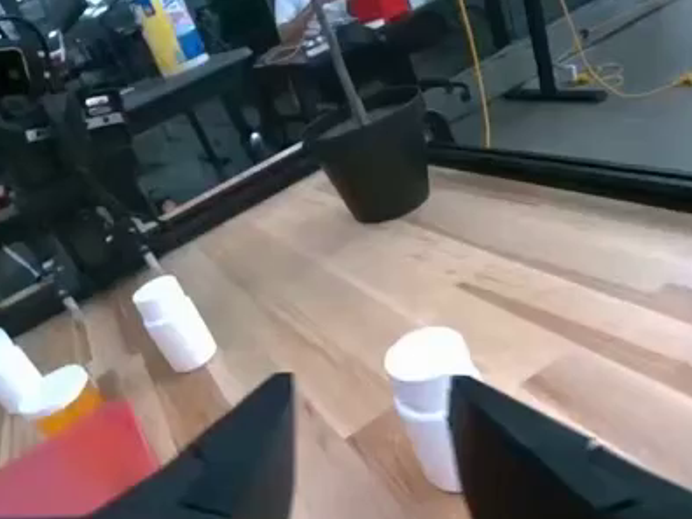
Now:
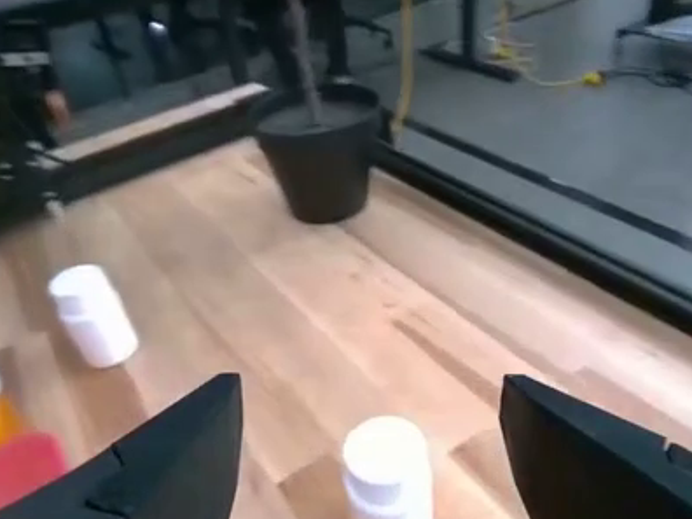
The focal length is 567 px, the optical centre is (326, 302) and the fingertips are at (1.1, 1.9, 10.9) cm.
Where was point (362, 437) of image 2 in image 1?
[402, 348]
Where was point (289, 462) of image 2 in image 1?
[356, 419]
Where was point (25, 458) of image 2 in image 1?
[103, 425]
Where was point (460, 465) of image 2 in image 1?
[534, 394]
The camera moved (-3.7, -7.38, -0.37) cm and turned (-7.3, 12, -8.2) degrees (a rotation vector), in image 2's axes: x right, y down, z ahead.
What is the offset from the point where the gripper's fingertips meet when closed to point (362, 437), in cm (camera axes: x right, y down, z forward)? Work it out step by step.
Same point in image 1: (402, 348)
Lens distortion: small
Without the rotation = (402, 348) rotated by (7.3, -12, 8.2) degrees = (281, 277)
Shift in y = 277 - 437 = -160 px
Pixels from centre = 277 - 302 = -25 px
Depth = (focal length * move down - pixels from centre * move ahead) / shift = (567 * (-7.38) - (-25) * (-0.37)) / (-160) = (-4184.46 - 9.25) / (-160) = -4193.71 / (-160) = 26.2 cm
Right of the camera = (x - centre x) * depth / focal length = (362 - 326) * 26.2 / 567 = 1.7 cm
Down from the camera = (y - centre y) * depth / focal length = (437 - 302) * 26.2 / 567 = 6.2 cm
Offset = (right, down, depth) - fingertips = (1.7, 6.2, 26.2) - (1.1, 1.9, 10.9) = (0.6, 4.3, 15.3) cm
If I closed now, would that point be between the fingertips? no
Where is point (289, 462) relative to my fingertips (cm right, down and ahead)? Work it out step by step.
Same point in image 1: (356, 419)
Lens distortion: small
Without the rotation = (356, 419) rotated by (7.3, -12, 8.2) degrees = (225, 341)
Shift in y = 341 - 462 = -121 px
Pixels from centre = 341 - 302 = 39 px
Depth = (focal length * move down - pixels from centre * move ahead) / shift = (567 * (-7.38) - 39 * (-0.37)) / (-121) = (-4184.46 - (-14.43)) / (-121) = -4170.03 / (-121) = 34.5 cm
Right of the camera = (x - centre x) * depth / focal length = (289 - 326) * 34.5 / 567 = -2.3 cm
Down from the camera = (y - centre y) * depth / focal length = (462 - 302) * 34.5 / 567 = 9.7 cm
Offset = (right, down, depth) - fingertips = (-2.3, 9.7, 34.5) - (1.1, 1.9, 10.9) = (-3.4, 7.8, 23.6) cm
If I closed now, would that point be between the fingertips? no
